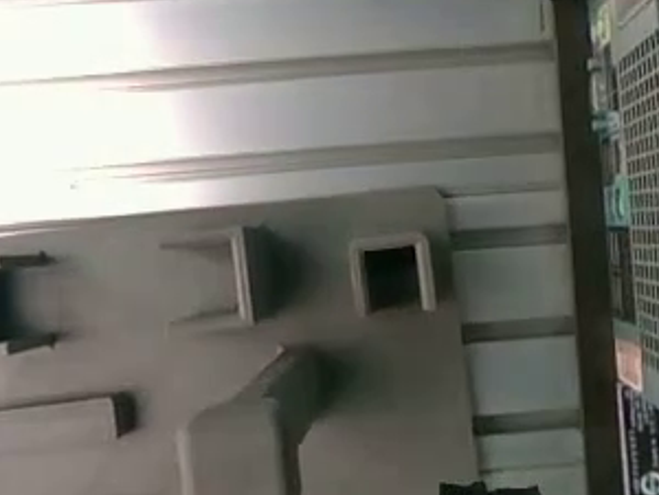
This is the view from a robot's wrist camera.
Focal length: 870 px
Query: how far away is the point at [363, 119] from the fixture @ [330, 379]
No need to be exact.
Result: 111 millimetres
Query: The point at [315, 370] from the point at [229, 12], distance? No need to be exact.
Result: 157 millimetres
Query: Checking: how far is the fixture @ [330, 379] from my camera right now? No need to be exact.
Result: 372 millimetres
